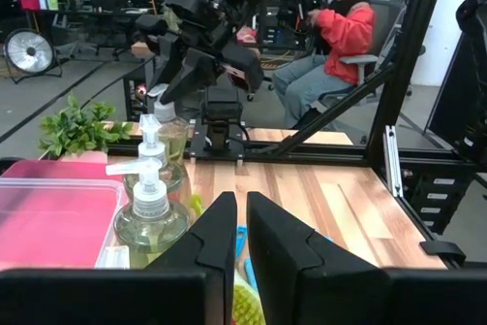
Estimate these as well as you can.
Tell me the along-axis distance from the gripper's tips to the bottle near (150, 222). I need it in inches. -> Roughly 4.1 in.
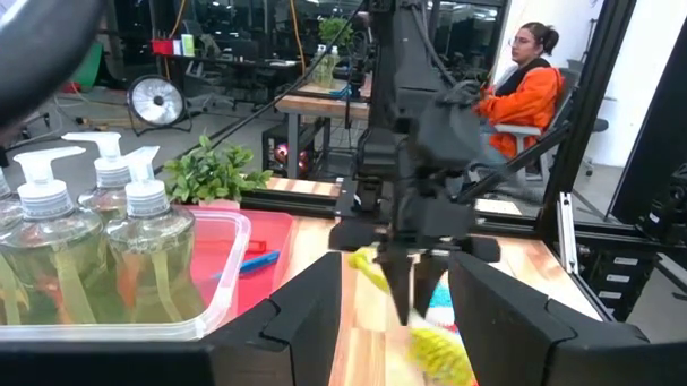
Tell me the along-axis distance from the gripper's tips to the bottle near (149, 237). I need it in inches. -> Roughly 5.2 in.
